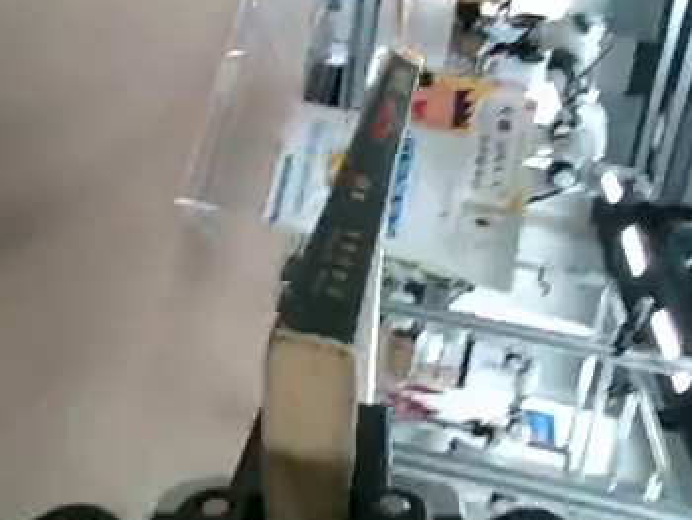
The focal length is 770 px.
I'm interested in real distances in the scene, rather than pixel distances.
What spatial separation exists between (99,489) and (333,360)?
833 millimetres

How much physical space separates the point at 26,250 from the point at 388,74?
0.48 meters

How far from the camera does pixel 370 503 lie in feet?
0.38

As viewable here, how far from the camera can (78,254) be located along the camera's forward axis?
27.55 inches

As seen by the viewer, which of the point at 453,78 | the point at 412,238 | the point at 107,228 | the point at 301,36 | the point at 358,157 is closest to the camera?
the point at 358,157

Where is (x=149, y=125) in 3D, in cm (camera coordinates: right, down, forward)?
(-20.0, -13.8, 78.0)

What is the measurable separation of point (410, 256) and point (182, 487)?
507 mm

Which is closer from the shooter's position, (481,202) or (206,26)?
(206,26)

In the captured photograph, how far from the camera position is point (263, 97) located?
1127 millimetres

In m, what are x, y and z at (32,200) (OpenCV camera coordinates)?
(-0.248, -0.048, 0.610)

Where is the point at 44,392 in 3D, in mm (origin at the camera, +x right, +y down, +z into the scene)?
(-267, 116, 698)

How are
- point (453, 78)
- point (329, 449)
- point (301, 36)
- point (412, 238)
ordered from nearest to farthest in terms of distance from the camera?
1. point (329, 449)
2. point (412, 238)
3. point (453, 78)
4. point (301, 36)

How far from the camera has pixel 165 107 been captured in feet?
2.65

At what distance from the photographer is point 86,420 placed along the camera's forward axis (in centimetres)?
79.0

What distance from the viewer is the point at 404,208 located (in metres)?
0.96

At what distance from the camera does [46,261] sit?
651 millimetres

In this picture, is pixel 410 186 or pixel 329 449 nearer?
pixel 329 449

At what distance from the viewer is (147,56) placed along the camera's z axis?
0.74 metres

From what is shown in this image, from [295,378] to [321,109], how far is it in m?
0.87

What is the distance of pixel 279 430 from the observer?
0.11m

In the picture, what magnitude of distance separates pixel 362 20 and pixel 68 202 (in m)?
1.33

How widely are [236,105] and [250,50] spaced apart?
0.08 meters

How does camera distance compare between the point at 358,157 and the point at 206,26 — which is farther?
the point at 206,26
